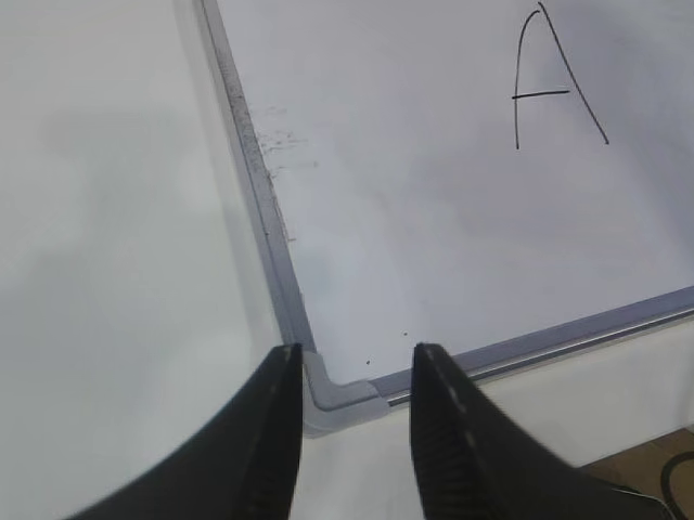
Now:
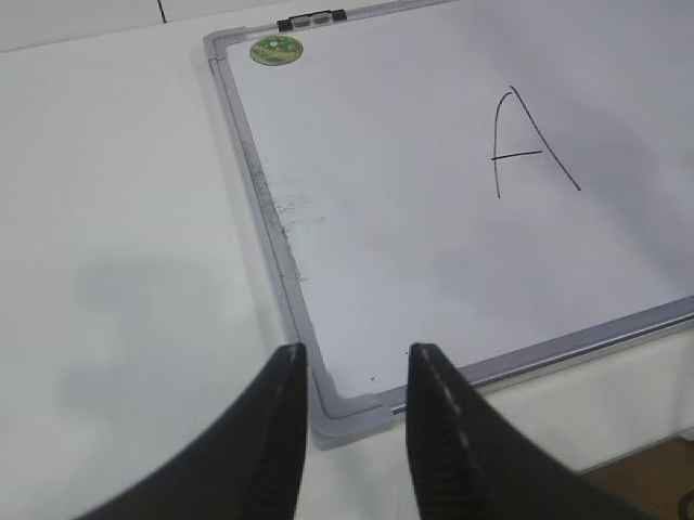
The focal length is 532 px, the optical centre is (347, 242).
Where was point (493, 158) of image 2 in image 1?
[514, 97]
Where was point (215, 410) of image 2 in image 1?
[192, 392]
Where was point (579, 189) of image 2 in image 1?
[607, 142]
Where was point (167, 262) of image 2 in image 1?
[131, 209]
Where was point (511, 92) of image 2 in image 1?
[539, 11]
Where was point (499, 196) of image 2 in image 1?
[517, 147]
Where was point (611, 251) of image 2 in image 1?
[633, 222]
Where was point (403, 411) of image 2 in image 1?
[402, 404]
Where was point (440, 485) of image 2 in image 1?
on the gripper
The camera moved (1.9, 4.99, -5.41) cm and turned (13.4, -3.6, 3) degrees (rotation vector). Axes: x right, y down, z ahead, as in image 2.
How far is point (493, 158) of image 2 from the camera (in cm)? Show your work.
In image 1: (514, 97)
Lens distortion: small
With the camera's turn undone = (514, 97) rotated by (-13.4, 3.6, -3) degrees = (540, 214)
Shift in y = 214 - 158 = 56 px
Pixels from centre = 214 - 242 = -28 px
Depth = (focal length * move down - pixels from centre * move ahead) / shift = (532 * 4.99 - (-28) * (-5.41)) / 56 = (2654.68 - 151.48) / 56 = 2503.2 / 56 = 44.7 cm
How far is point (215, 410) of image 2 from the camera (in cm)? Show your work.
In image 1: (192, 392)
Lens distortion: small
With the camera's turn undone = (192, 392) rotated by (-13.4, 3.6, -3) degrees = (226, 543)
Shift in y = 543 - 410 = 133 px
Pixels from centre = 543 - 242 = 301 px
Depth = (focal length * move down - pixels from centre * move ahead) / shift = (532 * 4.99 - 301 * (-5.41)) / 133 = (2654.68 - (-1628.41)) / 133 = 4283.09 / 133 = 32.2 cm
